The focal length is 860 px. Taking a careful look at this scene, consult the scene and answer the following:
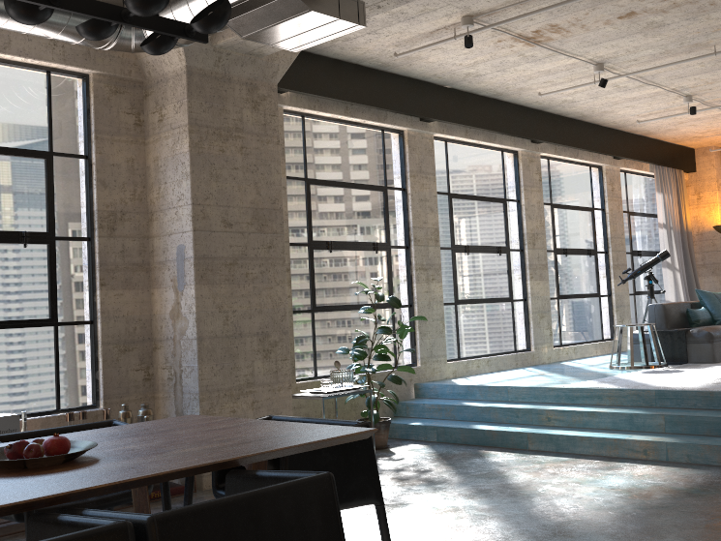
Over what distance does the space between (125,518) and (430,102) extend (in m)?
7.41

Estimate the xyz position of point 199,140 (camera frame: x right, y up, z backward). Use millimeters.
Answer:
(-1216, 982, -6462)

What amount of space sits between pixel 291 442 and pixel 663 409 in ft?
15.4

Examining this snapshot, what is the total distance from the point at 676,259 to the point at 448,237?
18.0 feet

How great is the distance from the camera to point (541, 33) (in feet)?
25.4

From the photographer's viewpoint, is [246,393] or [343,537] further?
[246,393]

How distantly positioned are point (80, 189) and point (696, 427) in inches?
198

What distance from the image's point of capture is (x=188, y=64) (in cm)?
643

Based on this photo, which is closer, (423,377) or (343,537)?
(343,537)

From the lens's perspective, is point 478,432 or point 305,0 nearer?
point 305,0

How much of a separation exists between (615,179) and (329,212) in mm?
6016

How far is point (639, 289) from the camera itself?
43.1 feet

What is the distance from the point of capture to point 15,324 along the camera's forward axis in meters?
5.98

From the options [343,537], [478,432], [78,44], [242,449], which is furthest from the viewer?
[478,432]

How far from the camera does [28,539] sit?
8.39 feet

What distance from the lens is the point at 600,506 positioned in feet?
17.0

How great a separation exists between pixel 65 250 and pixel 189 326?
1.07m

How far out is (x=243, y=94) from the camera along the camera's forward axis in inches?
268

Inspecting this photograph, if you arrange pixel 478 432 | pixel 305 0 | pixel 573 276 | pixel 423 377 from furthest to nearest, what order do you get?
pixel 573 276, pixel 423 377, pixel 478 432, pixel 305 0

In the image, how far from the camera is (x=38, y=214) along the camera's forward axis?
20.2 feet

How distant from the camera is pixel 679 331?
9.68 m

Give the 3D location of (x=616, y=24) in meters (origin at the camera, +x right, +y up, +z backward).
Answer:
(2.28, 2.19, -7.60)

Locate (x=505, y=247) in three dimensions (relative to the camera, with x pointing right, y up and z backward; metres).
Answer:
(1.78, 0.29, -10.54)
